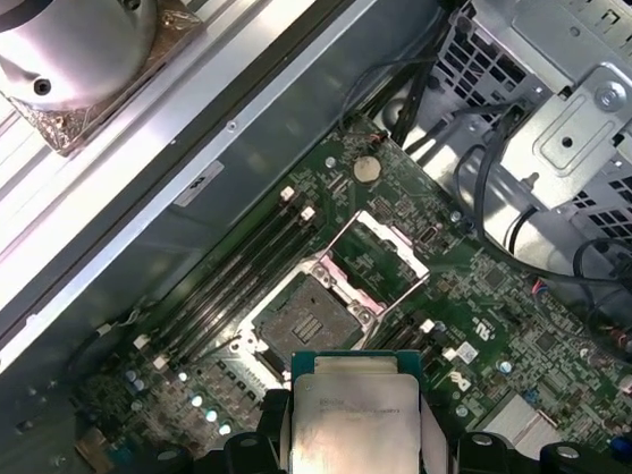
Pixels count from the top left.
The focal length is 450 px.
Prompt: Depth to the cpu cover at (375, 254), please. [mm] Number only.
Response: 330

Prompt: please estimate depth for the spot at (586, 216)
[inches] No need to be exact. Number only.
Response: 13

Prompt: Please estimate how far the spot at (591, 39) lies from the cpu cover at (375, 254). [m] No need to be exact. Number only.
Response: 0.19

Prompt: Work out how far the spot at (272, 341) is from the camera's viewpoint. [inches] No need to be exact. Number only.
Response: 13

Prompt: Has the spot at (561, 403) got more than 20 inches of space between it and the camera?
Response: no

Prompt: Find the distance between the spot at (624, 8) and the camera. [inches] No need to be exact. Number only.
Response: 10

